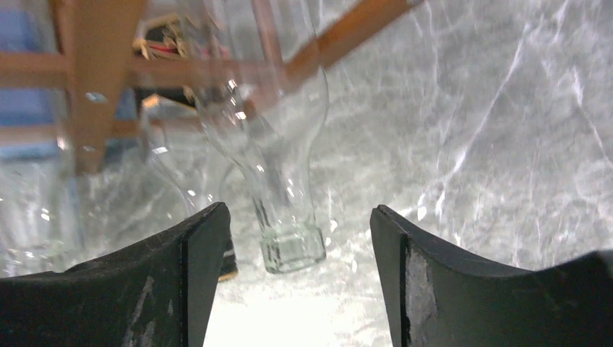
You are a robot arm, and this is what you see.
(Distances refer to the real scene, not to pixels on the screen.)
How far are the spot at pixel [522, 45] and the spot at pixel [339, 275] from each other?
25.2 cm.
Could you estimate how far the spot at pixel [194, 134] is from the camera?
20.6 cm.
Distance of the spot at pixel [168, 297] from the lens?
8.9 cm.
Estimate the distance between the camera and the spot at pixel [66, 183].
19.1 cm.
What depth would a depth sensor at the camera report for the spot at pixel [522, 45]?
26.1 cm.
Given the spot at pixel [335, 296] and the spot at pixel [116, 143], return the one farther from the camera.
The spot at pixel [116, 143].
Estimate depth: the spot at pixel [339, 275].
28.2 cm.
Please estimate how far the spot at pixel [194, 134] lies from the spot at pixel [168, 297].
13.6 cm.
